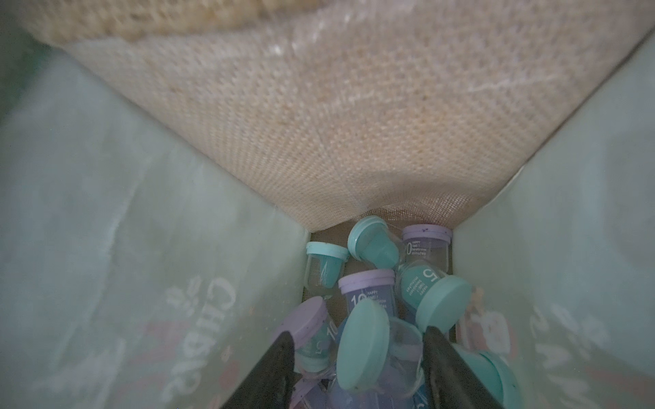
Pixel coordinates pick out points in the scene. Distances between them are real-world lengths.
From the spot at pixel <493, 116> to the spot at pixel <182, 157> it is eleven centimetres.
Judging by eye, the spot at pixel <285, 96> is seven centimetres from the camera.
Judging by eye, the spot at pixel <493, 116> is seven centimetres from the camera.
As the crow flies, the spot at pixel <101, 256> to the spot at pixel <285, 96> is seven centimetres.
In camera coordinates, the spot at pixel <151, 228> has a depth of eight centimetres.
